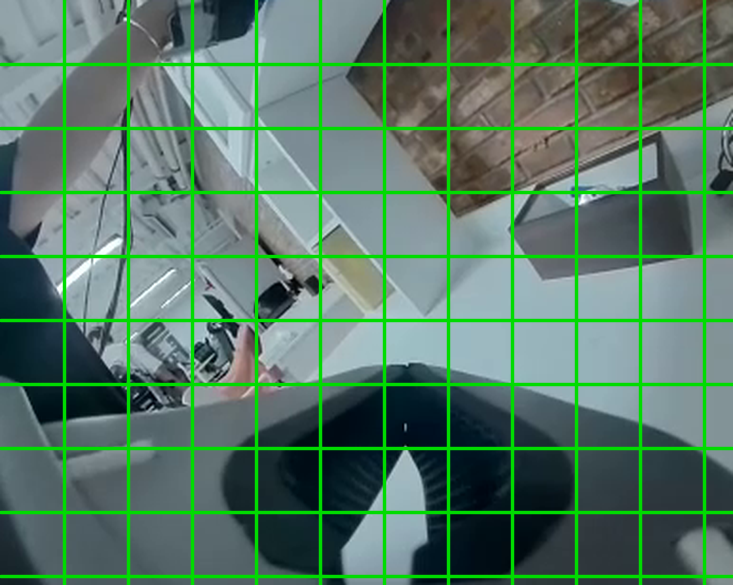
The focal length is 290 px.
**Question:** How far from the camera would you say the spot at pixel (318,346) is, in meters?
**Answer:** 1.41 metres

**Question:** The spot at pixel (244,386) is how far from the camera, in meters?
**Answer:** 2.54 metres

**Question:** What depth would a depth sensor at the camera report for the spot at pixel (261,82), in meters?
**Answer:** 0.38 metres

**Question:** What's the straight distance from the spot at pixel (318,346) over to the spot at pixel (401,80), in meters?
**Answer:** 1.19 metres

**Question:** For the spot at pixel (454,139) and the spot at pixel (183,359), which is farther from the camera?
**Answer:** the spot at pixel (183,359)

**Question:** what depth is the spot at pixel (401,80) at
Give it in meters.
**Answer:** 0.52 metres

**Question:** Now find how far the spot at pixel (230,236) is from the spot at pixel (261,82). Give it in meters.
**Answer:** 3.40 metres

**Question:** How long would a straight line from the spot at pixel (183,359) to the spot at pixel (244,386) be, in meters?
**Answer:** 3.15 metres

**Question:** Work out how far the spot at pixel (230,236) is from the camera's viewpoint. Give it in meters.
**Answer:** 3.41 metres

